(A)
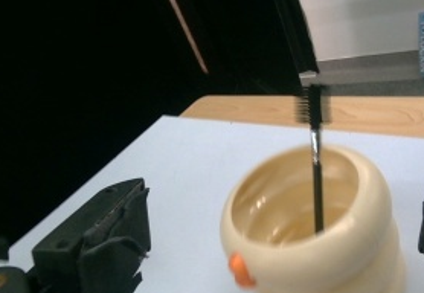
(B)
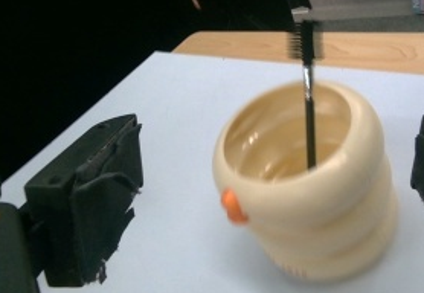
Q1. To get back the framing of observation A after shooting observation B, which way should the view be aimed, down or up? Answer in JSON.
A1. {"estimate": "up"}

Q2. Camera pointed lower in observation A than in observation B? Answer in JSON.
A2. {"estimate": "no"}

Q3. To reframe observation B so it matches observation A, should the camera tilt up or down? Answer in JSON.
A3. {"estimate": "up"}

